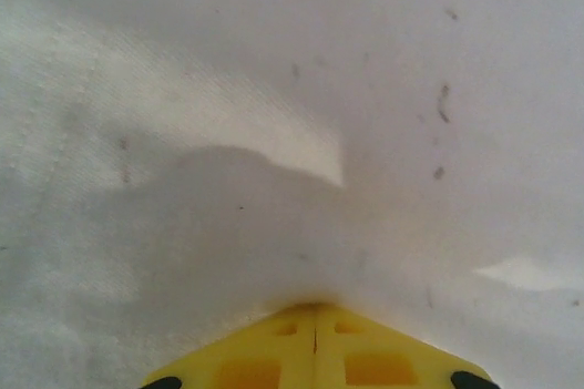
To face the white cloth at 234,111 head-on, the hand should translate 1.6 centimeters to the left and 4.6 centimeters up.
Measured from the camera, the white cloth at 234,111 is 8.2 centimeters away.
